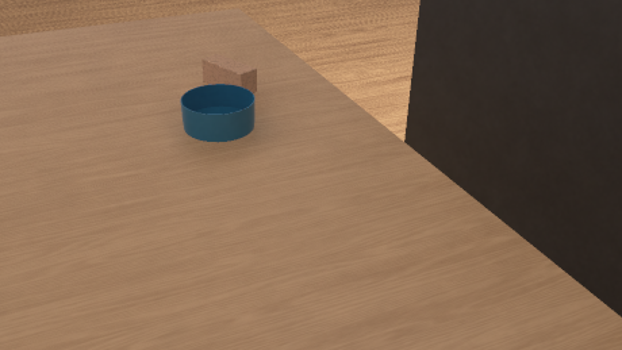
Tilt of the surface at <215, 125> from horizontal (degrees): 89°
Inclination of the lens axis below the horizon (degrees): 31°
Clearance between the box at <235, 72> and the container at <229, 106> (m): 0.035 m
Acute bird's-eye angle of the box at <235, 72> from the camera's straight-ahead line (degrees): 49°
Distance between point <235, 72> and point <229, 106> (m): 0.047 m
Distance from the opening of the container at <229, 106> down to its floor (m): 0.026 m
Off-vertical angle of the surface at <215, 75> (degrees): 0°
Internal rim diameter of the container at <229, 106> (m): 0.074 m
